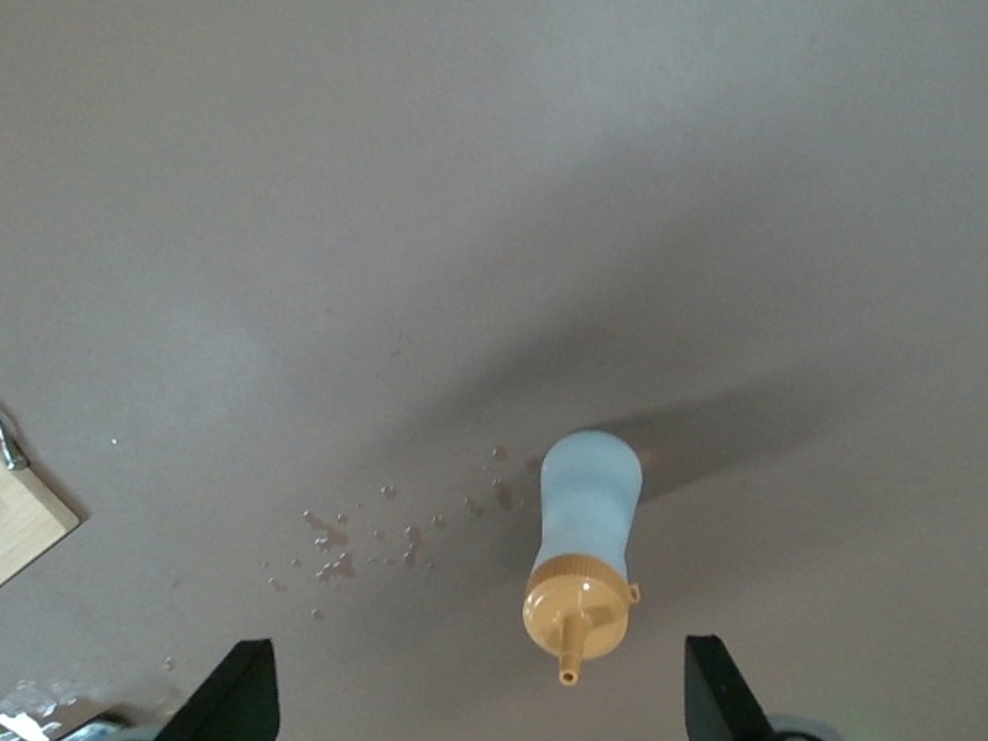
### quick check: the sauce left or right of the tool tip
Right.

